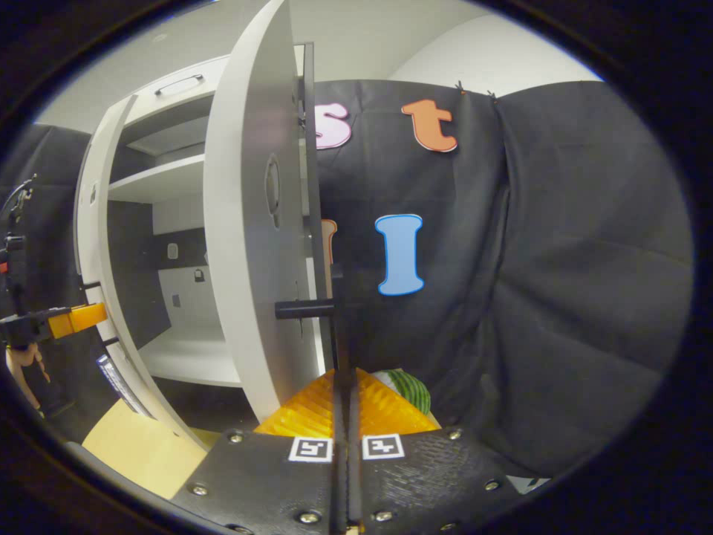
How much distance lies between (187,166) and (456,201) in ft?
1.72

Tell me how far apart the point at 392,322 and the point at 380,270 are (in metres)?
0.14

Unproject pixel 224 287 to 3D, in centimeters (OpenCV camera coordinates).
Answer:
(-5.3, 0.9, 8.5)

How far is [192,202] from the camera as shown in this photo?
0.44m

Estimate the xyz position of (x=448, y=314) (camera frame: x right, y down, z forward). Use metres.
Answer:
(0.227, 0.129, 0.541)

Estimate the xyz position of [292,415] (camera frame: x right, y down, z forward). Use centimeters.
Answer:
(-2.7, 7.4, 8.3)

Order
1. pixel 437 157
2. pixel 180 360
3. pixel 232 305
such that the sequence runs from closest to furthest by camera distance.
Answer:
1. pixel 232 305
2. pixel 180 360
3. pixel 437 157

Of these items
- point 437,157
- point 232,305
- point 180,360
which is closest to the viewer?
point 232,305

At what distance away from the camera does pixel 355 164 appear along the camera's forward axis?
448 millimetres

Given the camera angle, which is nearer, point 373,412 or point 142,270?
point 373,412

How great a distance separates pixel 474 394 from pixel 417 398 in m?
0.39

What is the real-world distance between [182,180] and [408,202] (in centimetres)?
45.0

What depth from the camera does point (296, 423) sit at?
0.254 ft

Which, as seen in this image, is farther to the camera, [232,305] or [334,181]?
[334,181]

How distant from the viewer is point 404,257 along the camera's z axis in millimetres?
499

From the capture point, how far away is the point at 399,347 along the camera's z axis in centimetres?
54.7

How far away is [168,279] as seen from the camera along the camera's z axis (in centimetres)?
46.9

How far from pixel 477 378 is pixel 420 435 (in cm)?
66.1

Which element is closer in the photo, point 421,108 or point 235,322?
point 235,322

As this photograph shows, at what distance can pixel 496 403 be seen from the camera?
1.571 ft

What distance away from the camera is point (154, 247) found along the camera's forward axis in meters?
0.44

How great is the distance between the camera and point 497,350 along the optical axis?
0.51 m

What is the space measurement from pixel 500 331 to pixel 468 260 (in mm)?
226
